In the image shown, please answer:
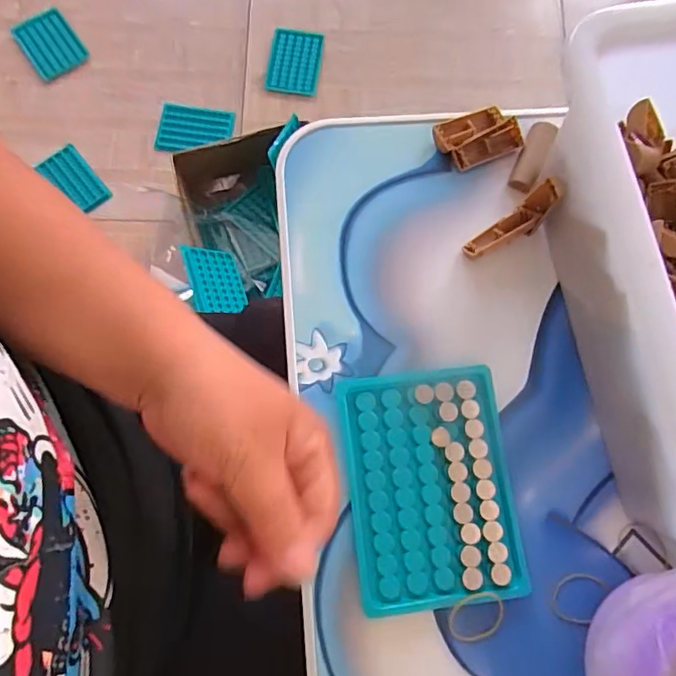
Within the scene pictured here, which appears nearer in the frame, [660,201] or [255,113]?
[660,201]

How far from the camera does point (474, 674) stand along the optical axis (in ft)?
0.975

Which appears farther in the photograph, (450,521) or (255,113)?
(255,113)

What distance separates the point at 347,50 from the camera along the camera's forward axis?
101.4cm

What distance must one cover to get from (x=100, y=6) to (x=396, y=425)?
3.536ft

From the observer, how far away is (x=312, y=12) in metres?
1.139

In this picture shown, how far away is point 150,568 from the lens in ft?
1.059

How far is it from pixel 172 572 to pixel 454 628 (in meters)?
0.169

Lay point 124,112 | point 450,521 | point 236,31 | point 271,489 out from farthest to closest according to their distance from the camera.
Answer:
point 236,31 → point 124,112 → point 450,521 → point 271,489

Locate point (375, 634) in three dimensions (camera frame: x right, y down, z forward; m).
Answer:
(0.021, 0.165, 0.298)

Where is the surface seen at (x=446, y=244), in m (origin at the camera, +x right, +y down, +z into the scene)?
(0.072, -0.062, 0.353)

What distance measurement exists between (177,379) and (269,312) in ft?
0.672

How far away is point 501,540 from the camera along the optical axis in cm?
30.4

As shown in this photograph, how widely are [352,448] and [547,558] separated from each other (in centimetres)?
13.0

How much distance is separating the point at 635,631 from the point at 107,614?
0.256 m

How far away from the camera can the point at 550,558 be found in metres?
0.313

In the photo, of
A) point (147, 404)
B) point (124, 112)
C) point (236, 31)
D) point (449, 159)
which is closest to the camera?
point (147, 404)

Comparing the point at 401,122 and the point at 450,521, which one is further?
the point at 401,122

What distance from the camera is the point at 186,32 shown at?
1015mm

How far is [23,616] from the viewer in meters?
0.196

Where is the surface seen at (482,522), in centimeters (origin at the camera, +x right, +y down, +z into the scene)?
(8.3, 10.5, 30.5)

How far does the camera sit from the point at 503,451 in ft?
1.064

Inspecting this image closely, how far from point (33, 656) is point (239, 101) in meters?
0.984
